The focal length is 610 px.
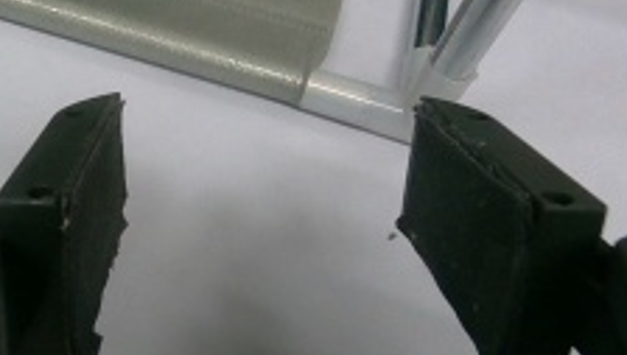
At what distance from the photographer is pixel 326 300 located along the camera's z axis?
0.139m

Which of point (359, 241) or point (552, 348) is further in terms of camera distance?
point (359, 241)

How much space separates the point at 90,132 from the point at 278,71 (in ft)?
0.281

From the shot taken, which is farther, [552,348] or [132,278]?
[132,278]

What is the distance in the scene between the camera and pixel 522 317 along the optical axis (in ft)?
0.263

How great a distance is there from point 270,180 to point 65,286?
8.5 cm

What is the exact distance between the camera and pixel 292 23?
175mm

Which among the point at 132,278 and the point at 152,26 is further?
the point at 152,26

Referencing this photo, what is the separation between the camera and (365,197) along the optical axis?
156mm

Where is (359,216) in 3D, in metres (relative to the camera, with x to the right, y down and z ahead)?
(0.010, 0.009, 0.153)

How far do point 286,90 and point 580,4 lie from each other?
4.49 inches

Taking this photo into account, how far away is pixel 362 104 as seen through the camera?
162 millimetres

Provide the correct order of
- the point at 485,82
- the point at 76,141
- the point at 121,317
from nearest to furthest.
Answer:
the point at 76,141, the point at 121,317, the point at 485,82

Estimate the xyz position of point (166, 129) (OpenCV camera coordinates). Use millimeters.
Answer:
(-38, -12, 152)

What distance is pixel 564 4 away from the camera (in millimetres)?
212

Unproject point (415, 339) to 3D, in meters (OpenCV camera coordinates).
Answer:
(0.021, 0.034, 0.140)

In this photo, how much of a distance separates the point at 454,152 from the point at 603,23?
5.84 inches

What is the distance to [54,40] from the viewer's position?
0.519ft

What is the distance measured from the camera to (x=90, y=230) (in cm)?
7.8

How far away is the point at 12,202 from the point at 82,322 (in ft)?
0.062

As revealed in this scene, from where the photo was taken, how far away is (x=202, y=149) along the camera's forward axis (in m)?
0.151

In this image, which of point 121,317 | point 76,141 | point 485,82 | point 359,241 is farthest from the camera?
point 485,82
